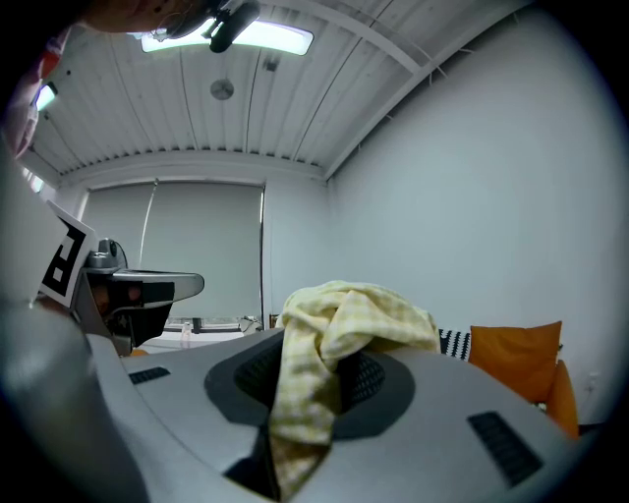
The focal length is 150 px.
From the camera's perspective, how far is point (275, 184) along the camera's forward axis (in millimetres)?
1904

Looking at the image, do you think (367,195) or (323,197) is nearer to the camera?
(367,195)

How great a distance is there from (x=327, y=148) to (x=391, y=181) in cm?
107.2

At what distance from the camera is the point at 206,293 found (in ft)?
5.008

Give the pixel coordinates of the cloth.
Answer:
(340, 330)

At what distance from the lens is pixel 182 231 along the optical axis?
1503 mm

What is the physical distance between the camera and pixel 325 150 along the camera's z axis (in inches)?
71.88

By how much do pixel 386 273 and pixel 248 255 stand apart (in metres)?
1.613

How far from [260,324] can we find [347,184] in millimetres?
2039

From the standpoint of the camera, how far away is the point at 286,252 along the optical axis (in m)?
1.810

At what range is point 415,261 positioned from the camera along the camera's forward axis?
1.060m

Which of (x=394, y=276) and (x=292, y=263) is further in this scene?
(x=292, y=263)

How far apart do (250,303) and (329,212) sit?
5.468ft

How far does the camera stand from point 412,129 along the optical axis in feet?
3.167

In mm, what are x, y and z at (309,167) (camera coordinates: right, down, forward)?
(-94, -1269, 2059)

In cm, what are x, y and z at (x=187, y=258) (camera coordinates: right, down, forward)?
(-157.5, 8.9, 149.3)

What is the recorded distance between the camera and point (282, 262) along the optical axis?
177.1cm
